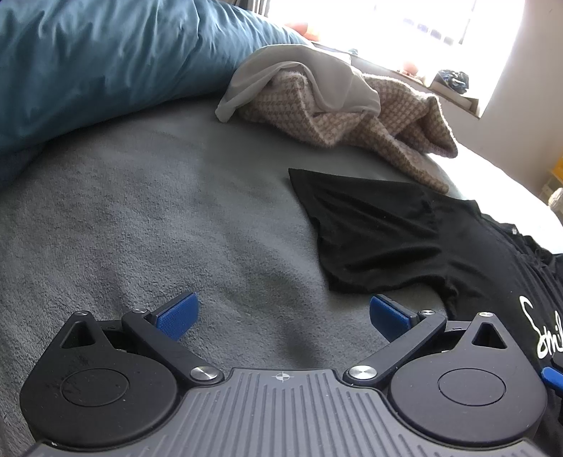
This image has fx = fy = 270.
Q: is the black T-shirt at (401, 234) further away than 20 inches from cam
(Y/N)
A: N.
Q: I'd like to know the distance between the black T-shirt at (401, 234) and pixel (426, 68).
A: Approx. 71.0 inches.
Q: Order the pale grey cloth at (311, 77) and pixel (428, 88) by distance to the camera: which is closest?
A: The pale grey cloth at (311, 77).
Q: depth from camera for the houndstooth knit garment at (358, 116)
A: Approx. 14.2 inches.
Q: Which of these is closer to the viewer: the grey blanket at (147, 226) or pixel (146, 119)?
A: The grey blanket at (147, 226).
